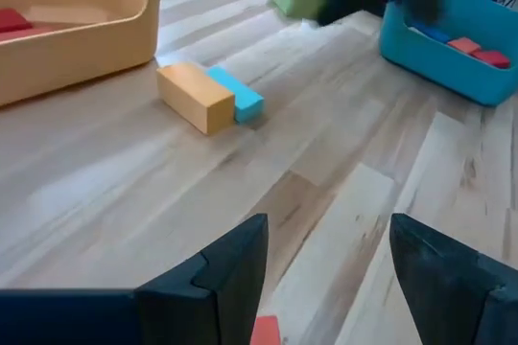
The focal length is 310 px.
Prompt: Should the robot move its gripper left or right to get away from the orange block seen at (195, 96)?
Options: left | right
Response: right

Prompt: Would the small red block seen at (267, 330) come within reach after the fingertips travel 60 mm straight toward it?
Options: Yes | No
Response: No

Prompt: On the screen, to get to the orange block seen at (195, 96), which vertical direction does the small red block seen at (267, 330) need to take?
Options: up | down
Response: up

Prompt: Would reaching the teal block seen at (239, 93) require the gripper fingertips to move farther than 400 mm in a straight line?
Options: No | Yes
Response: No

Prompt: To be at the orange block seen at (195, 96), must the small red block seen at (267, 330) go farther from the camera or closer to it?
Options: farther | closer
Response: farther

